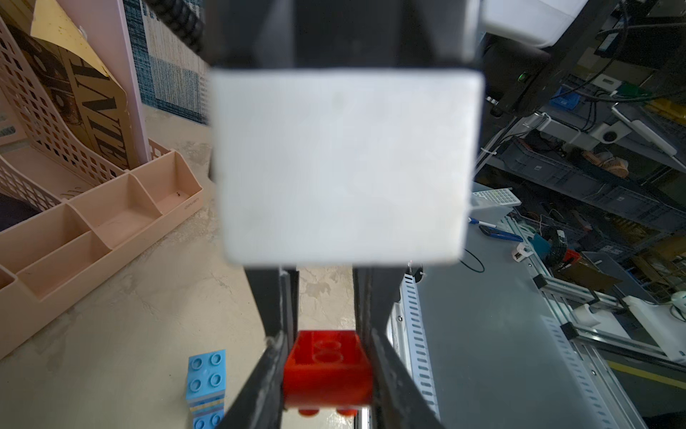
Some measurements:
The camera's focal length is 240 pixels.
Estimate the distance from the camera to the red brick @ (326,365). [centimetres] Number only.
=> 8.4
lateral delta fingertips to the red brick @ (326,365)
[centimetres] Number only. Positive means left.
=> +0.2
